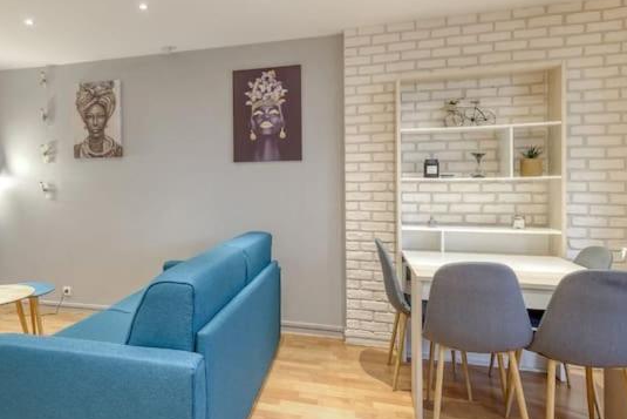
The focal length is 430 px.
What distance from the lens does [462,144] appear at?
3528 mm

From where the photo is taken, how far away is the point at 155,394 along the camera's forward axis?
1.52m

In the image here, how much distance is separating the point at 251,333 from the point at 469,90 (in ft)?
8.00

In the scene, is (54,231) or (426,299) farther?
(54,231)

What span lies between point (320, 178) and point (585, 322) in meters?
1.98

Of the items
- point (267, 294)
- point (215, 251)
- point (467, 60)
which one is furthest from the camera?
point (467, 60)

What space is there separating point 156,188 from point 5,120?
189 cm

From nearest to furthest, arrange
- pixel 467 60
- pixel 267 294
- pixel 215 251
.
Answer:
pixel 215 251, pixel 267 294, pixel 467 60

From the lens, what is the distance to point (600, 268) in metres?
2.97

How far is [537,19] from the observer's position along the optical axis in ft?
11.0

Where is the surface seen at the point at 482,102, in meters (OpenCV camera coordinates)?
(1.18, -0.81, 3.49)

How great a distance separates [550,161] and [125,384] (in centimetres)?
325

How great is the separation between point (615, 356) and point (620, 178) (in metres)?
1.59

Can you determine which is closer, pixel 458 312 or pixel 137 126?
pixel 458 312

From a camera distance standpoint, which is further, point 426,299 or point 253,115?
point 253,115

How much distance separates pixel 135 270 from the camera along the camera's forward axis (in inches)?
153

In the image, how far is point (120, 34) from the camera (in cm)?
315

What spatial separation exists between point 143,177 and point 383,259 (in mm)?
2336

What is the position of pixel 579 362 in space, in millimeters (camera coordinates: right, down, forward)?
(1154, 688, 2310)

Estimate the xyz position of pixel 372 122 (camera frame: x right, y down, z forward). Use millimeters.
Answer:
(396, -699, 3518)

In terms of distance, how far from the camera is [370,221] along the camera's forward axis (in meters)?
3.57

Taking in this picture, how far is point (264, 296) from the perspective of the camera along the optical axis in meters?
2.74

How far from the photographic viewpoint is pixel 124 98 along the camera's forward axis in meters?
3.75
